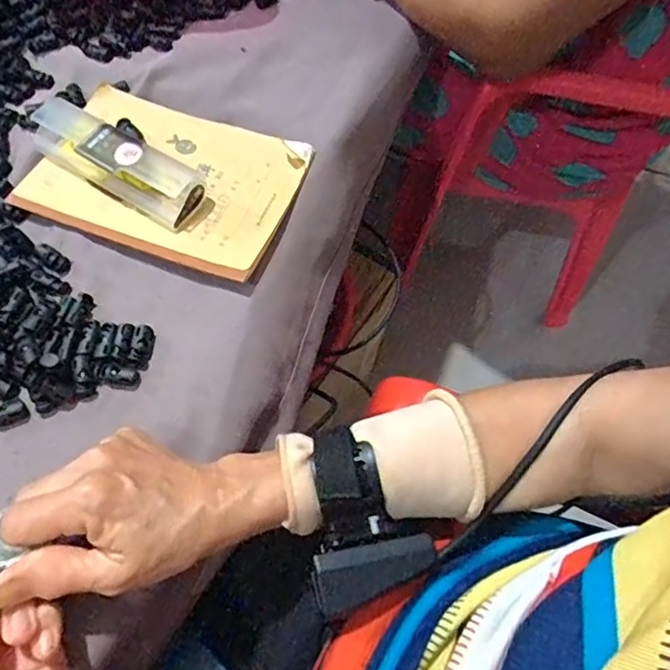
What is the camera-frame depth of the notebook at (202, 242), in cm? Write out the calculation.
Edge pixels: (36, 162), (275, 237)
Physical span across the line of sight ≈ 20.7 cm
Apparent span = √((275 - 36)² + (237 - 162)²) = 250 px
Focal length ≈ 560 px
Depth = focal length × physical span / apparent span = 560 × 20.7 / 250 = 46.4 cm
